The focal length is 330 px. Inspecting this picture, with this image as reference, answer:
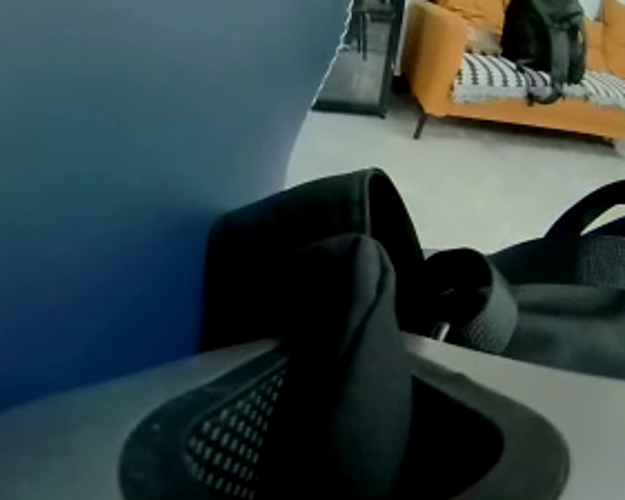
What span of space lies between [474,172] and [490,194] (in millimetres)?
131

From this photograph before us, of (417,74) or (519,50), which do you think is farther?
(417,74)

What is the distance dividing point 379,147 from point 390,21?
541 mm

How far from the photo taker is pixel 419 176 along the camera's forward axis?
1144 millimetres

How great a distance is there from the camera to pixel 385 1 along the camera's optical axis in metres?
1.077

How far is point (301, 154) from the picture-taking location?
1211mm

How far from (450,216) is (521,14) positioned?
88.1 centimetres

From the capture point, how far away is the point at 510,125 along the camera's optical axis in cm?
146.3

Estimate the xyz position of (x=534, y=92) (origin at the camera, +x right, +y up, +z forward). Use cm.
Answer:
(85.6, 56.8, 103.2)

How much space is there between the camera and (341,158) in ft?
3.949

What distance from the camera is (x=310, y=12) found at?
18.0 centimetres

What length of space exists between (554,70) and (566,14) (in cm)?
23.3

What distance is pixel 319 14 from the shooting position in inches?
7.38

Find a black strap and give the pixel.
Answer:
(341, 363)

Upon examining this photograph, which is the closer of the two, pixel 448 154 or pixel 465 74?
pixel 465 74

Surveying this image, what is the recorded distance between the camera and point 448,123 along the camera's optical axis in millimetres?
1440

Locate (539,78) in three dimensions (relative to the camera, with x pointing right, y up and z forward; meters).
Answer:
(0.880, 0.622, 1.017)
